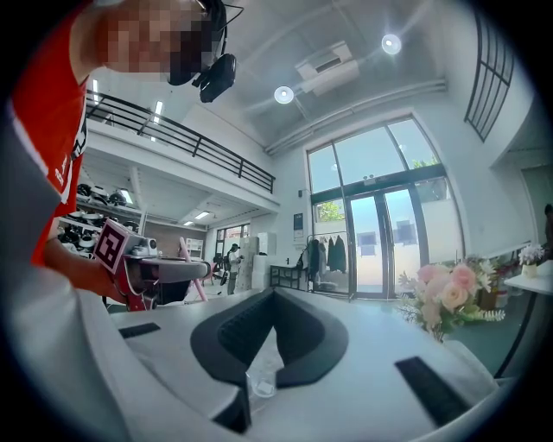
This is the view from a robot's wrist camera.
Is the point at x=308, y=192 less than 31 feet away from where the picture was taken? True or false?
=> True.
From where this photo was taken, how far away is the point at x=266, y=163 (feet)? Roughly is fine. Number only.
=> 15
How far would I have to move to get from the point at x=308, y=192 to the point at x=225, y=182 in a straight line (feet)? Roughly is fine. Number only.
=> 8
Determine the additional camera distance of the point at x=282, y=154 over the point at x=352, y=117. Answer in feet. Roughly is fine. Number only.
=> 6
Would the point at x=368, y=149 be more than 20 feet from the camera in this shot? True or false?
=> False.
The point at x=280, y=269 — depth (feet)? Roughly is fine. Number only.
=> 12
